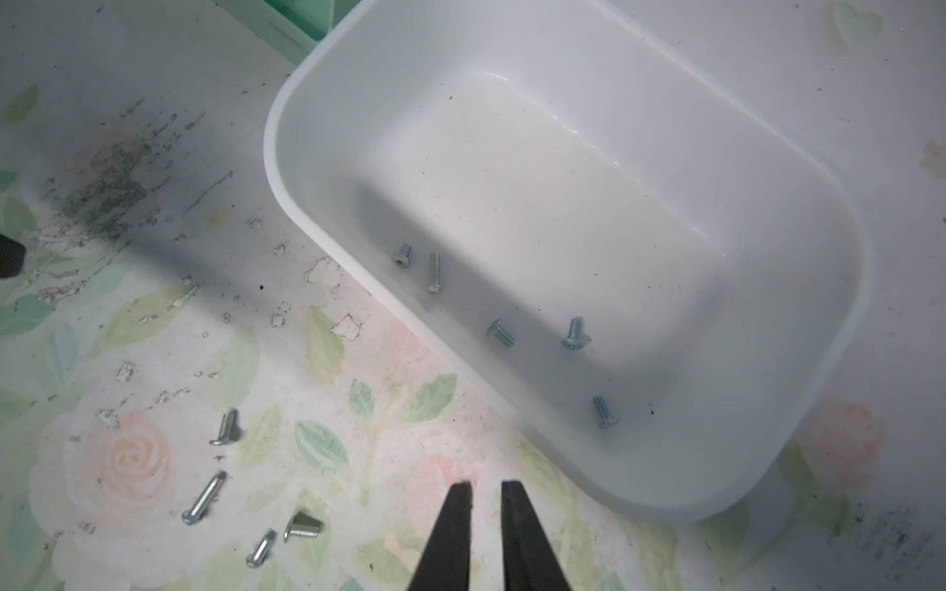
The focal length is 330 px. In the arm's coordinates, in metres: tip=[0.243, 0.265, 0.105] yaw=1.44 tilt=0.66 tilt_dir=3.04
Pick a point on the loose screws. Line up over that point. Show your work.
Loose screws: at (203, 498)
Going straight down, the gripper lands at: (480, 435)
Gap right in the picture ≈ -0.151 m
Gap up in the picture ≈ -0.031 m
Picture right, in the arm's axes = (cos(yaw), sin(yaw)) = (cos(1.44), sin(1.44)) = (0.130, 0.991)
Picture up, in the arm's axes = (-sin(yaw), cos(yaw)) = (-0.991, 0.130)
Move = gap right × picture right + gap up × picture up = -0.151 × (0.130, 0.991) + (-0.031) × (-0.991, 0.130) = (0.011, -0.154) m
Target = tip + move = (0.243, 0.265) + (0.011, -0.154) = (0.254, 0.111) m
Distance to move = √(0.011² + (-0.154)²) = 0.154 m
Lined up before the move (within 0.02 m)? 0.154 ≥ 0.02, so no
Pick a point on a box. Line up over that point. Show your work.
Box: at (286, 170)
Going straight down, the gripper lands at: (480, 435)
Gap right in the picture ≈ -0.085 m
Gap up in the picture ≈ 0.112 m
Picture right, in the arm's axes = (cos(yaw), sin(yaw)) = (cos(1.44), sin(1.44)) = (0.130, 0.991)
Picture up, in the arm's axes = (-sin(yaw), cos(yaw)) = (-0.991, 0.130)
Move = gap right × picture right + gap up × picture up = -0.085 × (0.130, 0.991) + 0.112 × (-0.991, 0.130) = (-0.122, -0.070) m
Target = tip + move = (0.243, 0.265) + (-0.122, -0.070) = (0.121, 0.195) m
Distance to move = √((-0.122)² + (-0.070)²) = 0.141 m
Lined up before the move (within 0.02 m)? 0.141 ≥ 0.02, so no
